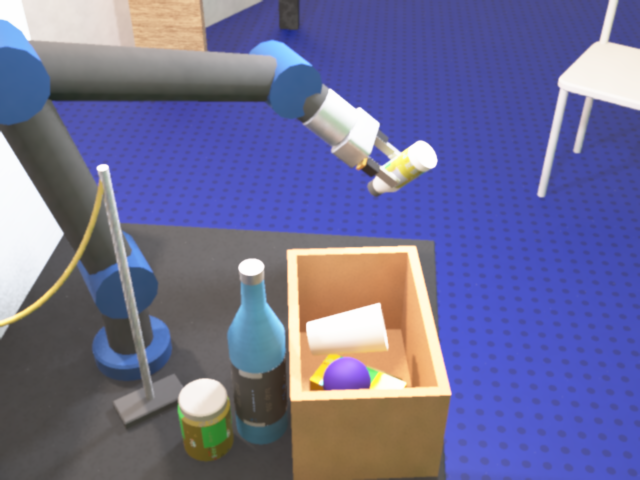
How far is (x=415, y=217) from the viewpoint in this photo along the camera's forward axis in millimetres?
2655

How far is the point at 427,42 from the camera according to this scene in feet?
12.71

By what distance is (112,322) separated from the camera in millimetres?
1130

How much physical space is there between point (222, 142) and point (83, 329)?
6.185 ft

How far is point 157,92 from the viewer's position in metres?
1.00

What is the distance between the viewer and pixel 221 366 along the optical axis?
3.931 ft

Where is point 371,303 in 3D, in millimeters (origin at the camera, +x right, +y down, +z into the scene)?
(84, 104, 1222)

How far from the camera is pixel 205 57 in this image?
41.69 inches

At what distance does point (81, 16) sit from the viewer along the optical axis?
10.926 ft

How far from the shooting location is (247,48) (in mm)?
3811

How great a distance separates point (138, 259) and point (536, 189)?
2.04m

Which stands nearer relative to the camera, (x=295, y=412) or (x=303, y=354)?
(x=295, y=412)

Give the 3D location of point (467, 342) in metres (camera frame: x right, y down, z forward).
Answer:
(0.428, 0.297, 2.168)

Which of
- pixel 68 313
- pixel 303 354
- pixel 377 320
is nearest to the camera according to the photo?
pixel 377 320

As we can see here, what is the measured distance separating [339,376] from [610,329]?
1.47 metres

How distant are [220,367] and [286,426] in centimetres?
16.4

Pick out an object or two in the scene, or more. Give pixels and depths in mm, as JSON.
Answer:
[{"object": "jar", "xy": [205, 420], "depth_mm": 1000}]

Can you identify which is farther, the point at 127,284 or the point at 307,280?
the point at 307,280
